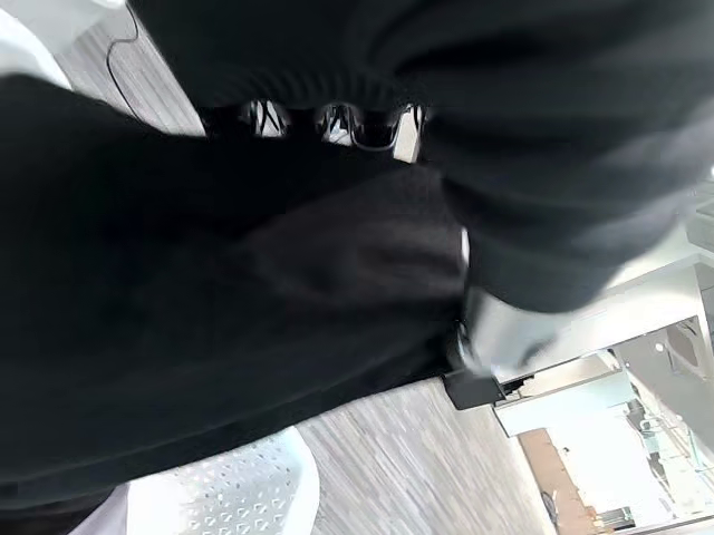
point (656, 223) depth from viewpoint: 6.7 cm
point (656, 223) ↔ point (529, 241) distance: 2.2 cm
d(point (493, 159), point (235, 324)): 7.9 cm
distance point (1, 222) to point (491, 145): 12.5 cm
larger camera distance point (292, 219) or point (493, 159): point (292, 219)
